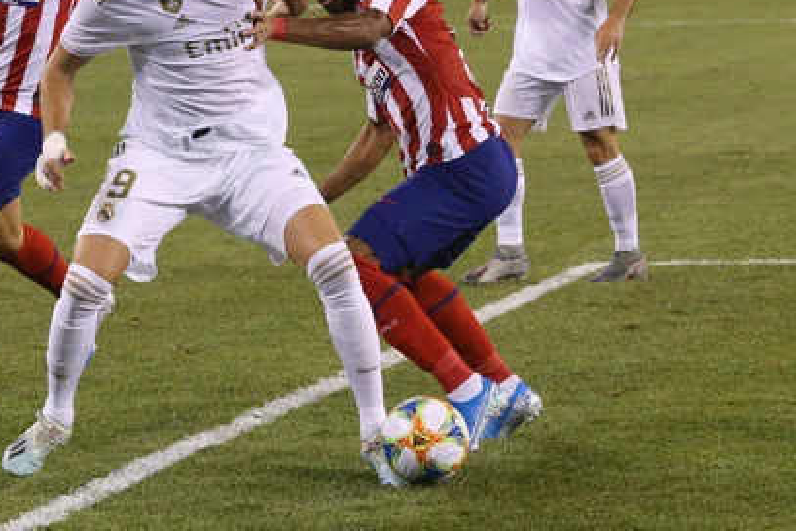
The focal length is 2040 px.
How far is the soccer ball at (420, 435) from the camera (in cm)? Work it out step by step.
Edges: (426, 396), (426, 484)
Real size ≈ 27.7 cm
Size in pixels = 484 − 396 = 88 px
Depth = focal length × real size ÷ size in pixels = 2040 × 27.7 ÷ 88 = 642.1 cm
